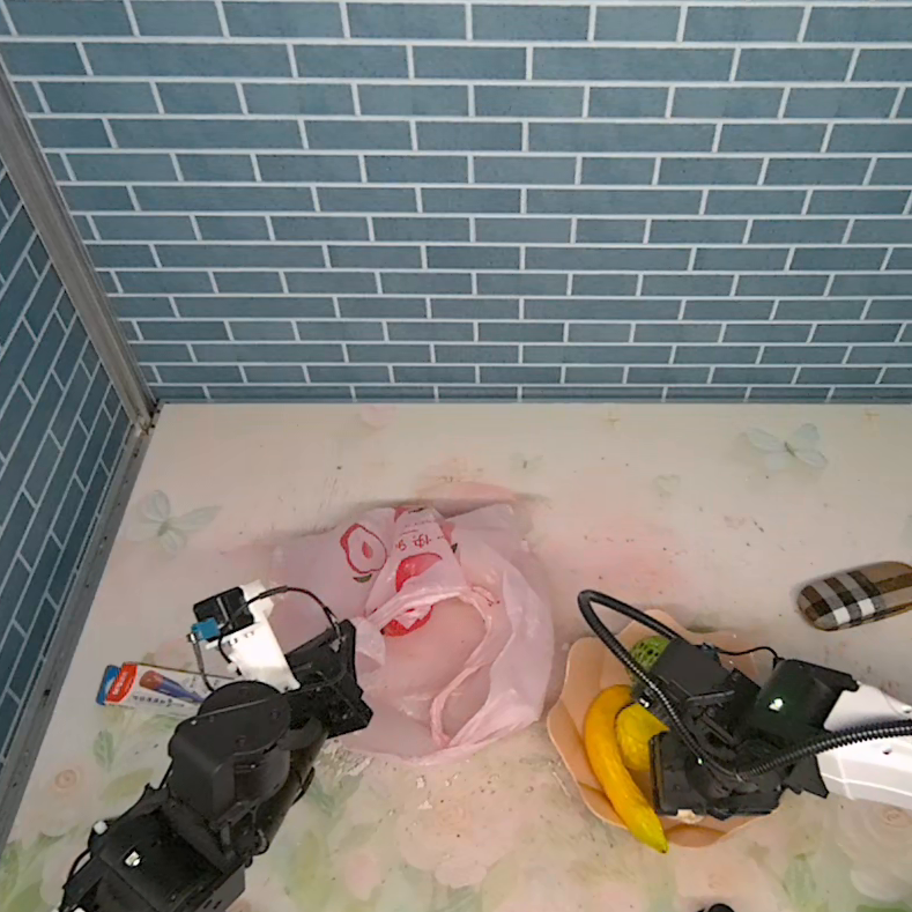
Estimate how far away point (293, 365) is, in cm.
122.0
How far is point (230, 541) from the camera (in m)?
1.08
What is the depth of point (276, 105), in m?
0.93
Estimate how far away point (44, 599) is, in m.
1.03
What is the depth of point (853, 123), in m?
0.95
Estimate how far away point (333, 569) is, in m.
0.92
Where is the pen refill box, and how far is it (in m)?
(117, 682), 0.941 m
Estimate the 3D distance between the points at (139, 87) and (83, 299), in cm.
30.9
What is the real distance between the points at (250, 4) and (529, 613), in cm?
67.2
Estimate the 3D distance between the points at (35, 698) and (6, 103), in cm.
66.2
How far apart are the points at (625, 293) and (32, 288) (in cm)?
72.6
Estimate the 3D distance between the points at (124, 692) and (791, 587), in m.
0.78
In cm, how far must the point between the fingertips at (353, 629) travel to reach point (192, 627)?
15.9
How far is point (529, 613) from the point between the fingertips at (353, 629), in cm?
20.3
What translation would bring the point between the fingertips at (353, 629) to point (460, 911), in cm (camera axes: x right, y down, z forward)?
8.9, 28.0, 6.8
